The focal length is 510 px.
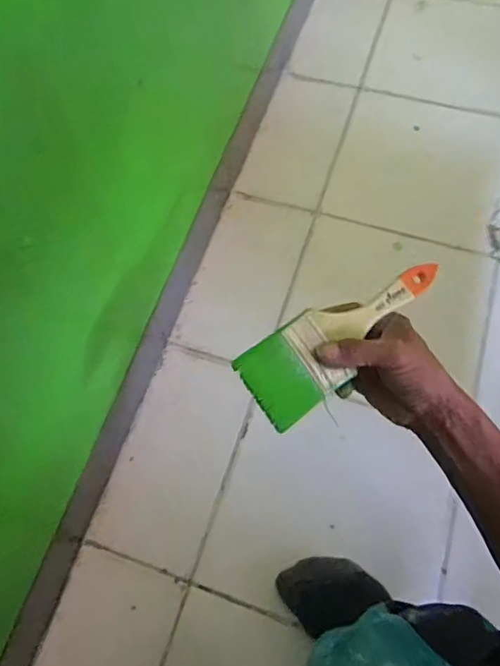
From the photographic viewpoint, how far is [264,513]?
2.330ft

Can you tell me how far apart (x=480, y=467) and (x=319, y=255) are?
18.26 inches

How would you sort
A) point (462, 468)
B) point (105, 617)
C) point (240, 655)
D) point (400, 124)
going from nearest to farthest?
point (462, 468)
point (105, 617)
point (240, 655)
point (400, 124)

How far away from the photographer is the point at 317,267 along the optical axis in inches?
32.31

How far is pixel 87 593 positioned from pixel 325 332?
0.48 m

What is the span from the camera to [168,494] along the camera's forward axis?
2.356 feet

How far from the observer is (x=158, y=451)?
2.421 feet

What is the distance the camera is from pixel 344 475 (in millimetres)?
715

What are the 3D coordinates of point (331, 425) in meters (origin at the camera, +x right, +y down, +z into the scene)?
(0.113, 0.130, 0.728)

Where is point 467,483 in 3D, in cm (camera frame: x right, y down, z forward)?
(18.8, 13.0, 45.3)

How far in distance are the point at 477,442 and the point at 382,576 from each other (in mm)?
328

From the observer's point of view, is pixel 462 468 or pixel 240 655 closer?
pixel 462 468

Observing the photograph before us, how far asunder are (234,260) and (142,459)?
1.158 feet

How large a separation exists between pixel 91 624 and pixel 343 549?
1.116 ft

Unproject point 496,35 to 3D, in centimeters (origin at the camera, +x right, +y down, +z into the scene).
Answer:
(49.8, -60.3, 105.1)

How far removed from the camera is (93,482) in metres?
0.72

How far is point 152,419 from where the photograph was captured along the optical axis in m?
0.75

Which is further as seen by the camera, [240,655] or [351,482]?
[240,655]

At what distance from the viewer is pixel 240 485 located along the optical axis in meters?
0.72

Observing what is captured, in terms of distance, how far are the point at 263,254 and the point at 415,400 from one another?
1.573 ft

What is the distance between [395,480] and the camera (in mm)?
702

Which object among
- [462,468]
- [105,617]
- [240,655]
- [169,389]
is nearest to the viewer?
[462,468]

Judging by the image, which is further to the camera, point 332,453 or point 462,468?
point 332,453
